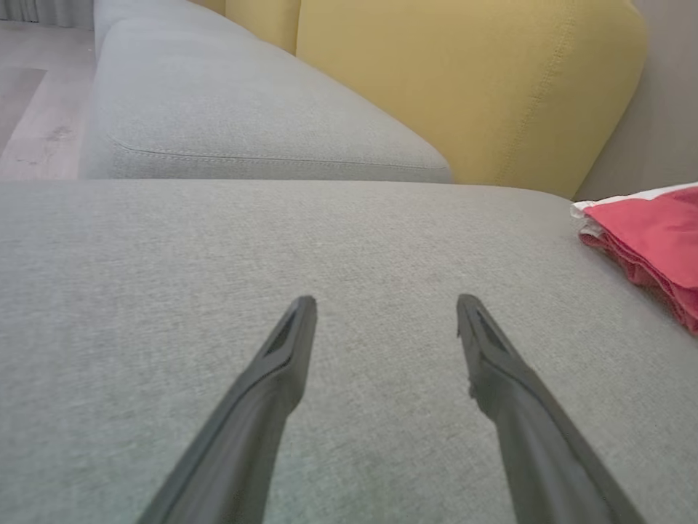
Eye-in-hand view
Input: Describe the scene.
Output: Two dark gripper fingers reach over a flat grey fabric surface, which looks like a sofa seat. A folded red cloth with a white edge lies at the right, and yellow cushions stand behind another grey section. A bit of pale, wood-look floor shows at the upper left.
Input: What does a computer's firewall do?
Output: Filters network traffic
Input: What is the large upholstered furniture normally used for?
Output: Sitting or lounging on
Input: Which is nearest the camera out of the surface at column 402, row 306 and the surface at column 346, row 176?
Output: That would be the surface at column 402, row 306.
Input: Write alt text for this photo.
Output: A gripper's two dark fingers over a grey sofa with yellow cushions and a folded red cloth.
